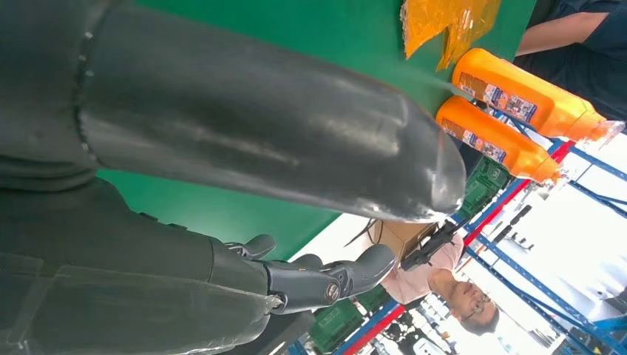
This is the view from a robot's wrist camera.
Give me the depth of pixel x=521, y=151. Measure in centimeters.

65.7

